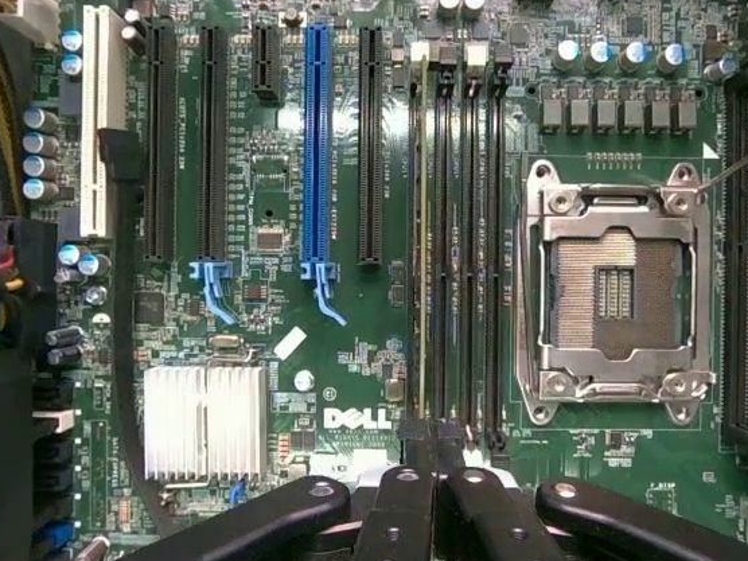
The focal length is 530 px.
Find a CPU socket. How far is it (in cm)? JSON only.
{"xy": [614, 265], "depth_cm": 20.6}
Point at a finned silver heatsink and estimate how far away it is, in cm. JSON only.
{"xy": [203, 413], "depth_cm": 20.2}
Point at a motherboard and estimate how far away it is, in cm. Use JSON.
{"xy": [437, 195], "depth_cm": 20.7}
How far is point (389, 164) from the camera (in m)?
0.209
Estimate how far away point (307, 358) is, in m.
0.209
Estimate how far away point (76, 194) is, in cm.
20.9
